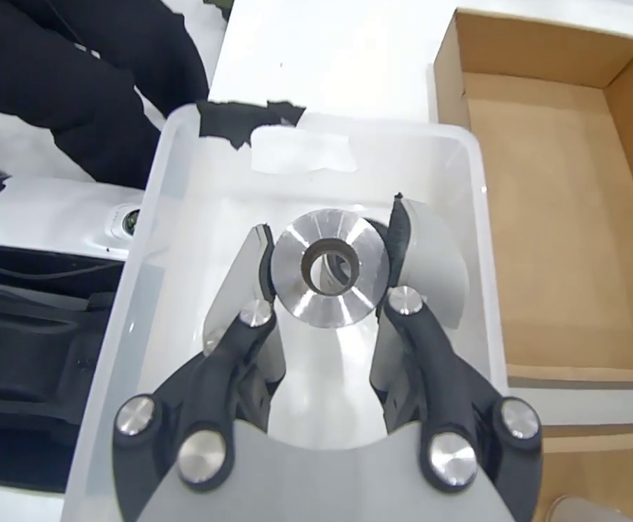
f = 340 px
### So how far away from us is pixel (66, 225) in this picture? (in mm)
537 millimetres.

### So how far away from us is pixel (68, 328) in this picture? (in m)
0.58 metres.

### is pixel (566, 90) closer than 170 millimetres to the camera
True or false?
False.

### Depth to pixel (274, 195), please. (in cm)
29 centimetres.

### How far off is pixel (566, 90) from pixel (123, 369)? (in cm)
47 centimetres.

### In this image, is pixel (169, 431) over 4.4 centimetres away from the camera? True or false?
True.

